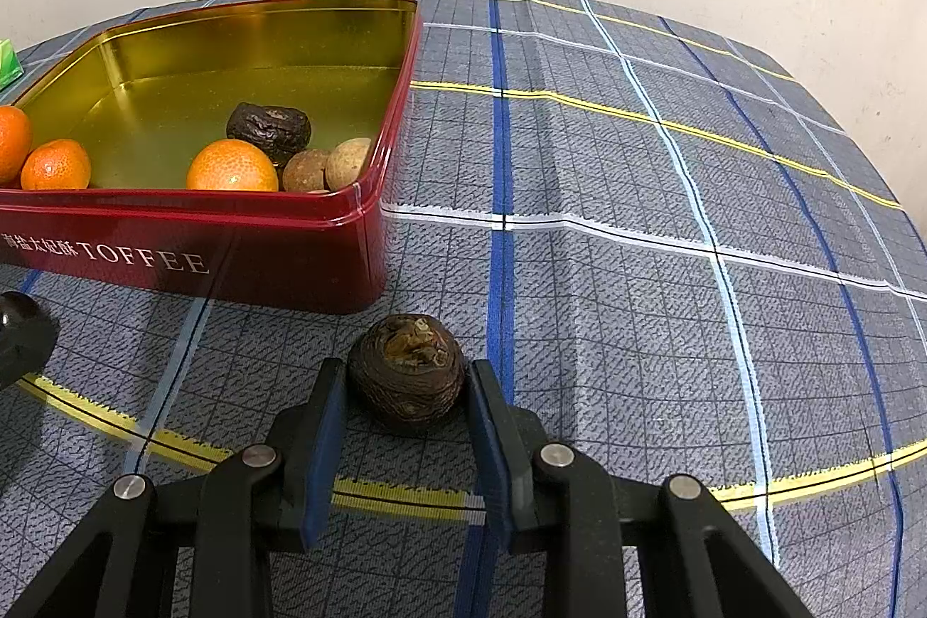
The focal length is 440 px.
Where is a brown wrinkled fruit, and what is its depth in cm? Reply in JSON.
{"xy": [406, 379], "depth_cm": 11.0}
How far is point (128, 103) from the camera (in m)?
0.245
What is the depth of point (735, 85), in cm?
29.7
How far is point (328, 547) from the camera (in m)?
0.097
